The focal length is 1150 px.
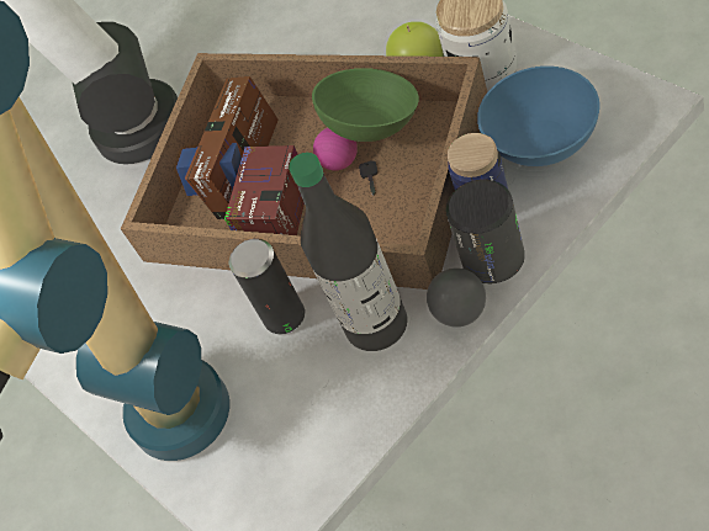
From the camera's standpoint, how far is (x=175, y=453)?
129.3cm

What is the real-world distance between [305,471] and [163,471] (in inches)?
6.74

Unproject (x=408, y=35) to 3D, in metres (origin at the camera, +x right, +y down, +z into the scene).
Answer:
(0.071, -0.301, 1.501)

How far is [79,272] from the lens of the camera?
955mm

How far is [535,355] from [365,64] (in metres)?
0.87

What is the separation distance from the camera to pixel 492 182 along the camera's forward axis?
1.28 metres

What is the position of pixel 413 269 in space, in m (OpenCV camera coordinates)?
(0.068, 0.004, 1.326)

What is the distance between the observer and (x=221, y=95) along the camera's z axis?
1500mm

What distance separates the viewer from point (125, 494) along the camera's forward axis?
222.1 cm

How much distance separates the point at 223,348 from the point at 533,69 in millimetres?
515

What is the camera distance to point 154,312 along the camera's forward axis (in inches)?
56.74

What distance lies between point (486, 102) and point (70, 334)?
0.67m

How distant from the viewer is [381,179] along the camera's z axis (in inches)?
57.71

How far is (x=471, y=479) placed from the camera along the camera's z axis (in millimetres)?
2063
